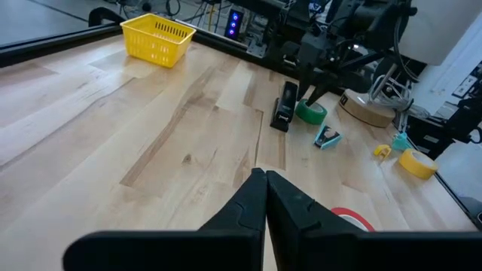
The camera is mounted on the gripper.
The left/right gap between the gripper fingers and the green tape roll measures 12.7 cm right.
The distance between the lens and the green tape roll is 48.9 cm.
